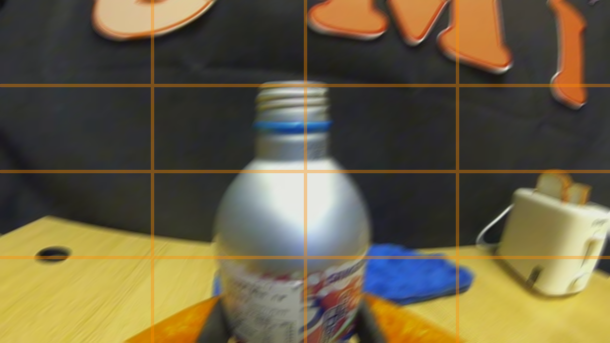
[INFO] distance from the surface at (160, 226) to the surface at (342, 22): 18.2 inches
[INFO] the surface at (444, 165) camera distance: 17.9 inches
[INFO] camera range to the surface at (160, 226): 16.8 inches
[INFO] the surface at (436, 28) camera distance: 14.9 inches
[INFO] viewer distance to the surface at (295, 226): 3.3 inches
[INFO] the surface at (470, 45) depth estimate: 15.4 inches
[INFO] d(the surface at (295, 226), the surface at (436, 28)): 18.2 inches
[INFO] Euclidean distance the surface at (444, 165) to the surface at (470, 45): 9.6 inches
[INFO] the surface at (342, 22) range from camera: 14.5 inches
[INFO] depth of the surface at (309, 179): 3.6 inches
